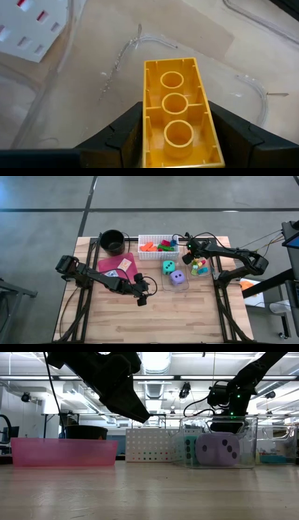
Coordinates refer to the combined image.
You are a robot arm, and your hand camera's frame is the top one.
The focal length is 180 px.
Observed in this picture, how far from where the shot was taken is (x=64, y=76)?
0.508 feet

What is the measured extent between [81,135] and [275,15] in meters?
0.215

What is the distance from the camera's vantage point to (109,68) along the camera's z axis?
15.9cm

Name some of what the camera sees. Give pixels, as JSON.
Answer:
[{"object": "yellow block", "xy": [177, 112]}]

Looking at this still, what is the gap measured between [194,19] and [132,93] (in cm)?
8.9

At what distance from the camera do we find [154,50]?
16.3 cm

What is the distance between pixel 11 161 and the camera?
0.123ft

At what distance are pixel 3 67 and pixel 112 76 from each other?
85 mm

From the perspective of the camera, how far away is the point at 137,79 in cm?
16.0

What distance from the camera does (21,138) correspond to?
0.491 feet

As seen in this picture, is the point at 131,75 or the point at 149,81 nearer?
the point at 149,81

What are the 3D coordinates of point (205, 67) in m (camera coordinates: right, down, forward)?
(0.052, -0.015, 0.166)

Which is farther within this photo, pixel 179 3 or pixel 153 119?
pixel 179 3

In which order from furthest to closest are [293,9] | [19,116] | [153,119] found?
[293,9] > [19,116] > [153,119]

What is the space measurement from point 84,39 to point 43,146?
3.64 inches

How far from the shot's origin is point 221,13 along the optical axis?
171 millimetres

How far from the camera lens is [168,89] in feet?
0.330

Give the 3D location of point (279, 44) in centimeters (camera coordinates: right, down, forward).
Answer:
(13.0, -3.9, 17.5)
